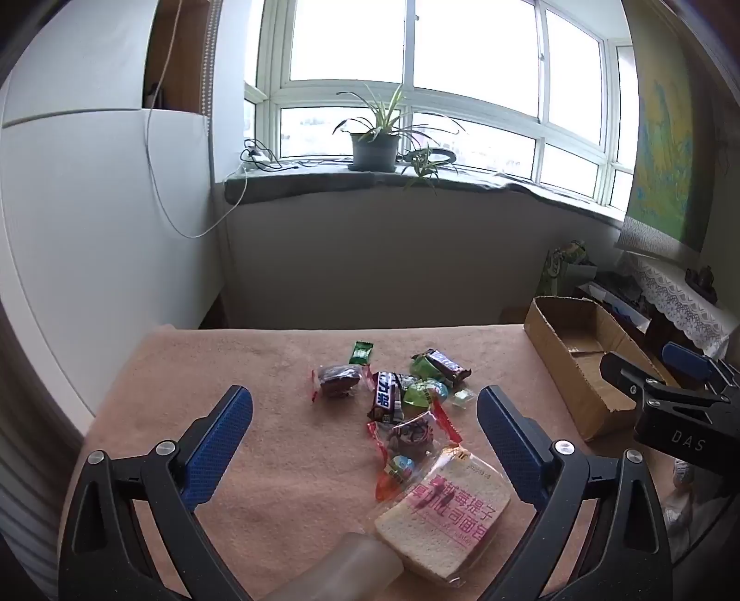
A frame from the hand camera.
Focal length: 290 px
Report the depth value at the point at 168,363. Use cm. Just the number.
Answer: 34.2
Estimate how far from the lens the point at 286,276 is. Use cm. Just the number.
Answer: 82.9
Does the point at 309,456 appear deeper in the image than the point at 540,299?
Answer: No
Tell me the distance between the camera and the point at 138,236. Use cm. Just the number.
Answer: 37.0
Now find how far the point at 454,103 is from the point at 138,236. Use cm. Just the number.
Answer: 155.3
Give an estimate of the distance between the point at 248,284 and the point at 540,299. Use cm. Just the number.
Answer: 77.7
